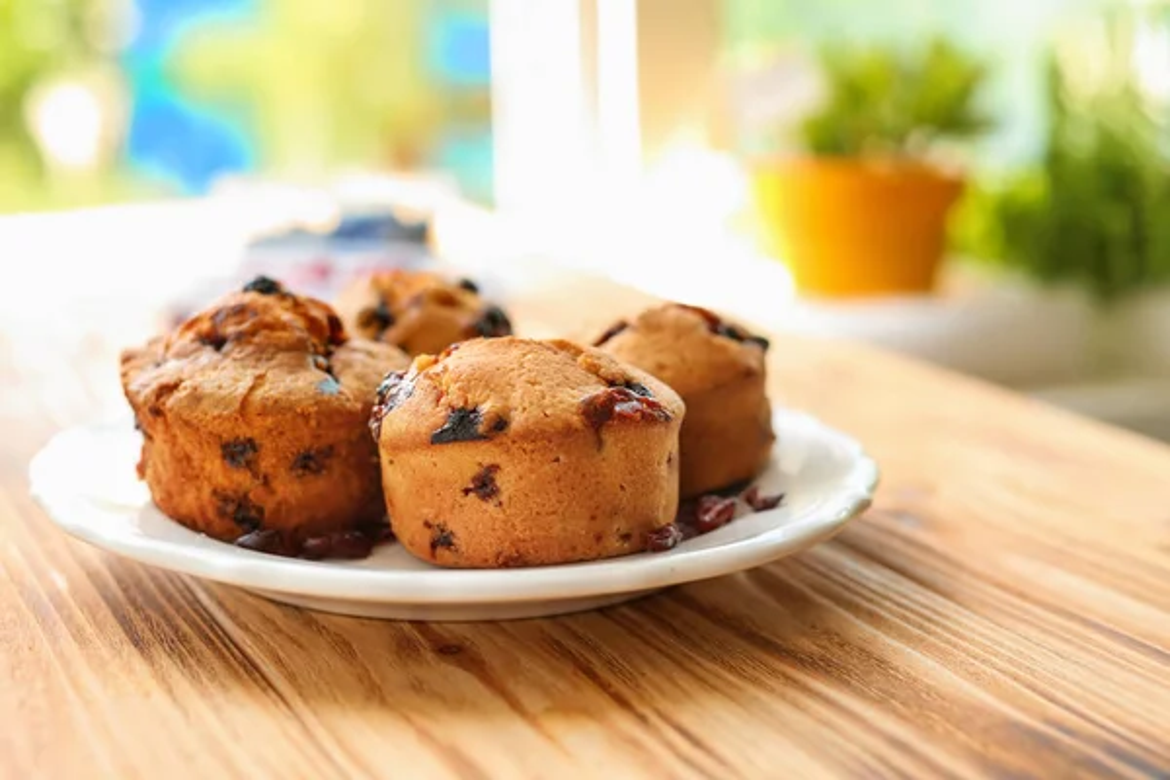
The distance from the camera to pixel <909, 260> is 1.517 m.
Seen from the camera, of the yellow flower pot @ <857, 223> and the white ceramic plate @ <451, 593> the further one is the yellow flower pot.
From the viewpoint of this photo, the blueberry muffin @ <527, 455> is 0.530 m away.
